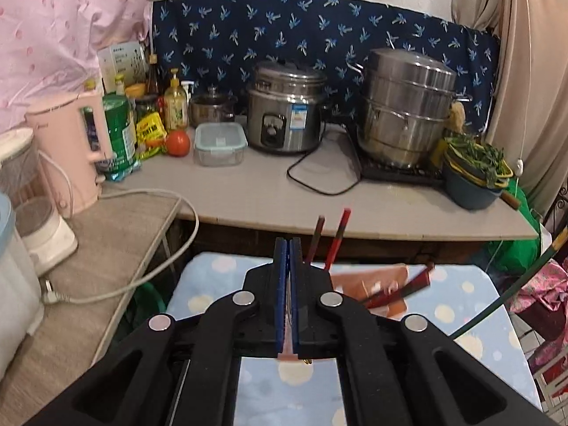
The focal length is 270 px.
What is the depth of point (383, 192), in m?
0.724
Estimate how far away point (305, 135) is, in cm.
82.5
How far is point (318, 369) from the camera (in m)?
0.331
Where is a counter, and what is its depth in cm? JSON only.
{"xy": [252, 192], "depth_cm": 66.3}
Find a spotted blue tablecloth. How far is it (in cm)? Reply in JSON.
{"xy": [473, 308], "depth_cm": 41.3}
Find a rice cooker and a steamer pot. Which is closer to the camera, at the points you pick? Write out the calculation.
Rice cooker: pixel (287, 113), depth ≈ 76.1 cm
Steamer pot: pixel (409, 108), depth ≈ 65.1 cm
Comparison: 65.1 < 76.1
Closer to the camera: steamer pot
